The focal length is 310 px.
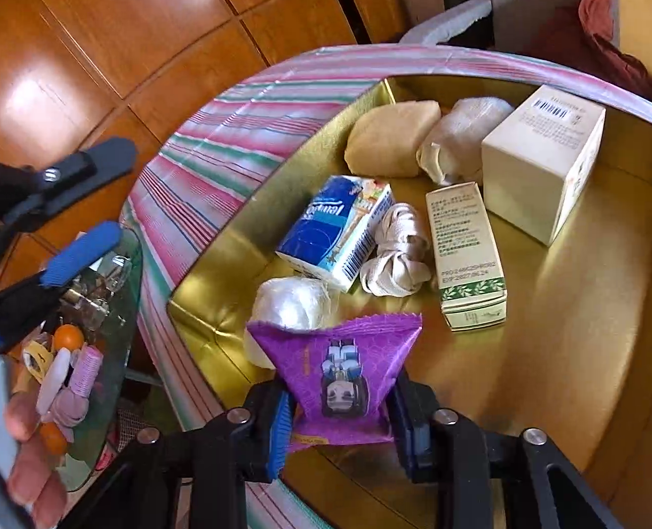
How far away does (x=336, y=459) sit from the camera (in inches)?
5.30

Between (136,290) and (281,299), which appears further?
(136,290)

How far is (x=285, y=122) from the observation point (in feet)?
1.235

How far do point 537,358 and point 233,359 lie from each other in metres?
0.189

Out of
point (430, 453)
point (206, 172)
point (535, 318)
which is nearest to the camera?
point (430, 453)

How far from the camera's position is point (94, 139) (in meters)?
0.527

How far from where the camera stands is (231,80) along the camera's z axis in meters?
0.709

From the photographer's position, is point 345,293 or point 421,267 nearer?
point 421,267

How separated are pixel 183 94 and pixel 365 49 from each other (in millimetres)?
480

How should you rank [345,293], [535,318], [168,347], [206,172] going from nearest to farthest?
[535,318]
[345,293]
[168,347]
[206,172]

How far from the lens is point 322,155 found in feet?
0.765

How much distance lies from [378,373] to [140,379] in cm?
46.2

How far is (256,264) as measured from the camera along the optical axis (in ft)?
0.743

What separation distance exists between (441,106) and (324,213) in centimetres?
15.4

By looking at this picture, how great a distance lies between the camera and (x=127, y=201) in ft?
1.748

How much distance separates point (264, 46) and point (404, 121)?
78.4 cm

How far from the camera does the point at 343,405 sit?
8.6 cm

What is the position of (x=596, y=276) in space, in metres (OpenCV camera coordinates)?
(0.152, 0.004, 0.121)

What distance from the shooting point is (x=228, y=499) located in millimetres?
46

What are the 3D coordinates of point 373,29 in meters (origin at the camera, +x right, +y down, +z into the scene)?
(0.164, -0.881, 0.874)

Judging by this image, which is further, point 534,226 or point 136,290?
point 136,290

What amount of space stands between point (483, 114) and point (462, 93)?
0.074 metres

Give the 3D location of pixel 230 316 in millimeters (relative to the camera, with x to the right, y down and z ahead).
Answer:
(-72, 39, 220)
